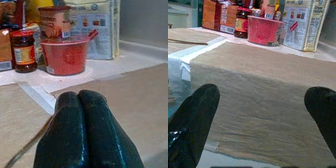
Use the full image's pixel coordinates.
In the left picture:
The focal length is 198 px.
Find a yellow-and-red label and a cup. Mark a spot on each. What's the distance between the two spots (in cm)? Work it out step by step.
Yellow-and-red label: pixel (23, 51), depth ≈ 50.3 cm
Cup: pixel (64, 57), depth ≈ 46.1 cm
Offset in the image plane ≈ 10.6 cm
Depth offset = 50.3 - 46.1 = 4.2 cm
Total distance = √(offset in the image plane² + depth offset²) = √(10.6² + 4.2²) = 11.4 cm
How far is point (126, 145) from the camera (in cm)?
6.1
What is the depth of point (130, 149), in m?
0.061
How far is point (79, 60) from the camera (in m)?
0.475
